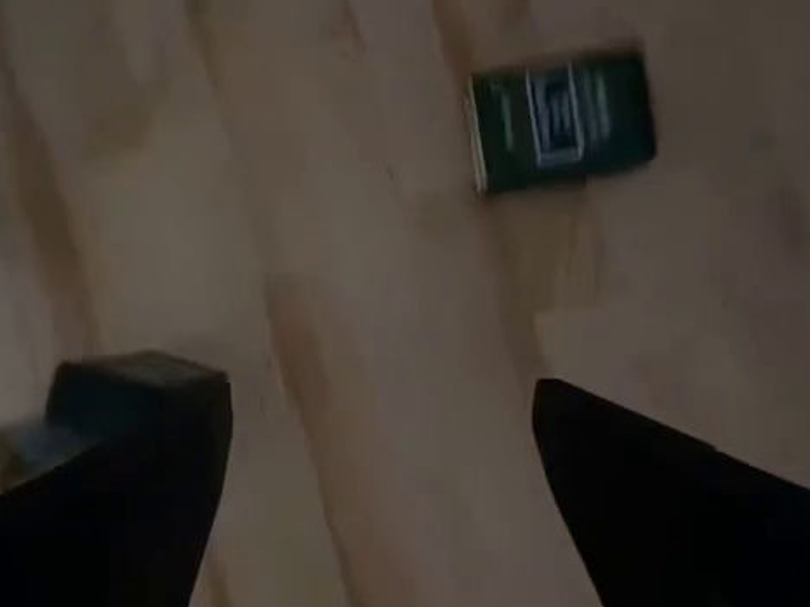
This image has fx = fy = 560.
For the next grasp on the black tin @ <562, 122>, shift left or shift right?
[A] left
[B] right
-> B
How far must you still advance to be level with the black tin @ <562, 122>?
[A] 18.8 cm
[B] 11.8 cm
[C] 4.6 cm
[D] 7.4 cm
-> A
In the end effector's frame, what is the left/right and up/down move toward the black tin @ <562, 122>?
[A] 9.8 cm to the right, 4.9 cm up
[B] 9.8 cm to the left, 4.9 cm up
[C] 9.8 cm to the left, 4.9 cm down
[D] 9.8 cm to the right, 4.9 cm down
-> A
